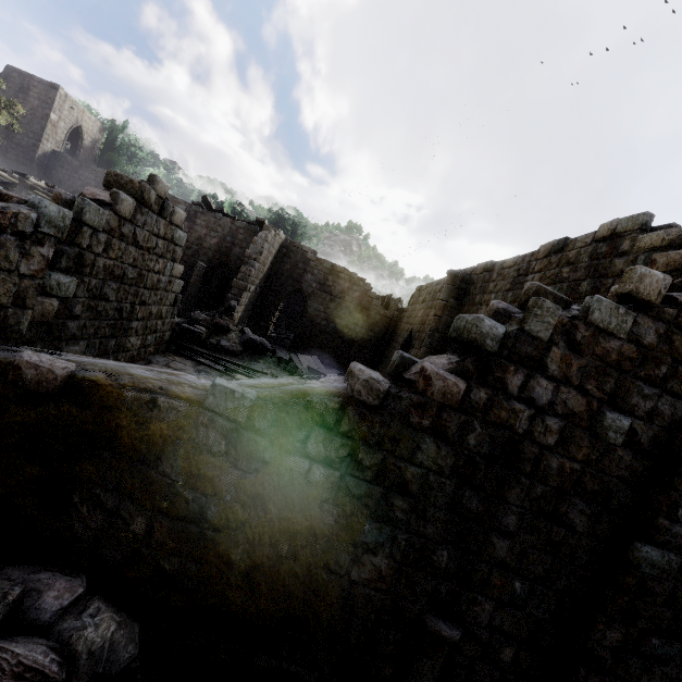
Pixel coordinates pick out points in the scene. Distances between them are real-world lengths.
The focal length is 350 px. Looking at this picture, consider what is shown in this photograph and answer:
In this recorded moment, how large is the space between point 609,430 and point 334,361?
20021 mm

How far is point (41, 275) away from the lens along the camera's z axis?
464 centimetres

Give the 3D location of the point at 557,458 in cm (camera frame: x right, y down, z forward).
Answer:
(273, 149, 441)

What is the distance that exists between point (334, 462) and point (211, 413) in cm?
160

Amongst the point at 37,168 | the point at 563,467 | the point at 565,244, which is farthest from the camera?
the point at 37,168

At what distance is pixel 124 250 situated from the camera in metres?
6.92

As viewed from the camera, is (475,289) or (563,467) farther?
(475,289)

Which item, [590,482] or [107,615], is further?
[590,482]

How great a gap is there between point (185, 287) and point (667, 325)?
77.9ft

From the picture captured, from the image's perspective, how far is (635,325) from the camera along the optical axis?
170 inches

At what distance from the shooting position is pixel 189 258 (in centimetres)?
2288

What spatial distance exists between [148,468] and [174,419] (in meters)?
0.66

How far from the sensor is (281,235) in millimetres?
21573

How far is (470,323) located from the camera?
4391 mm

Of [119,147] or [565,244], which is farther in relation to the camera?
[119,147]

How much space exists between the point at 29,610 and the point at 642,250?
10.1 metres

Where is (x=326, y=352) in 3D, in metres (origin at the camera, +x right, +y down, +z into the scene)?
(-0.99, 0.85, 23.92)

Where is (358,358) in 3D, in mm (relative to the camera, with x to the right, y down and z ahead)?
(1183, 1227, 24079)

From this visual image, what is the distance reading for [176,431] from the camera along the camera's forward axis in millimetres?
4068

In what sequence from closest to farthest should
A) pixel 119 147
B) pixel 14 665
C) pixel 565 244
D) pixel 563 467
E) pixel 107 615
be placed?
1. pixel 14 665
2. pixel 107 615
3. pixel 563 467
4. pixel 565 244
5. pixel 119 147

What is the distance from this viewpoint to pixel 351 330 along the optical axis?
23.9m

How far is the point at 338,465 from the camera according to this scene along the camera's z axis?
426cm

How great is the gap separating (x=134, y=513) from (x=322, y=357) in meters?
20.0
